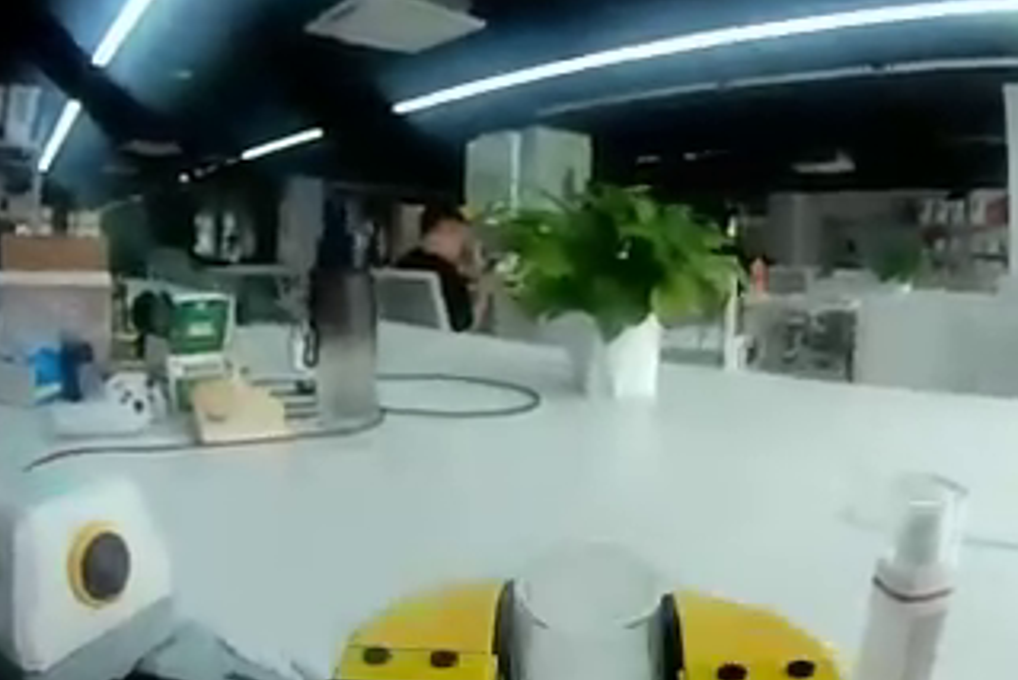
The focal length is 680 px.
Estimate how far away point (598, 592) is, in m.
0.10
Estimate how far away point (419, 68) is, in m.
4.86
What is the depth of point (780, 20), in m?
3.92
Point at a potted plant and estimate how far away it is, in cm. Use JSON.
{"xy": [607, 260], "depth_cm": 94.1}
